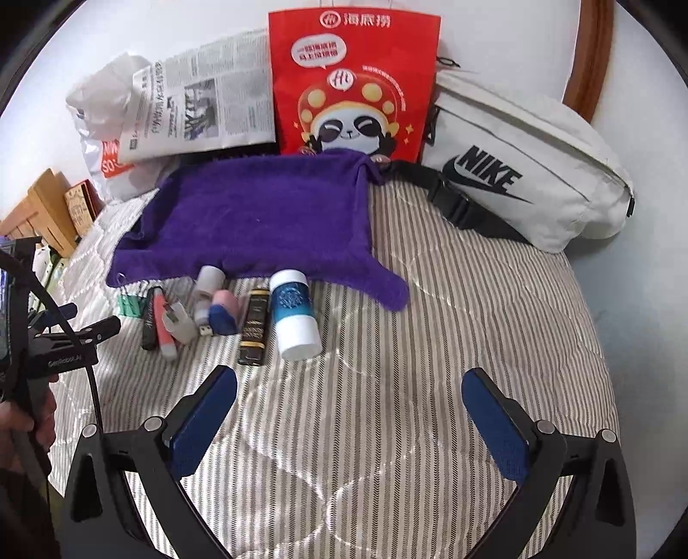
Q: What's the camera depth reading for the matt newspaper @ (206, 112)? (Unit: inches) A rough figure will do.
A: 12 inches
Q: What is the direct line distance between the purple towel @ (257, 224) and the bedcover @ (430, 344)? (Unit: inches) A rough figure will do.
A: 10 inches
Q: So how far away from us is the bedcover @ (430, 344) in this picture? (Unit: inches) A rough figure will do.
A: 9 inches
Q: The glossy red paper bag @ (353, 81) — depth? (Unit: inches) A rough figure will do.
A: 11 inches
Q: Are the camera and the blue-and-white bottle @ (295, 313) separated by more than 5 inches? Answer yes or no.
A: yes
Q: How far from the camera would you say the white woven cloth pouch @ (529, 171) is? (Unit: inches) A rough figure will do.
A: 10 inches
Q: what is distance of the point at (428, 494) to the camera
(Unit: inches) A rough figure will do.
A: 6 inches
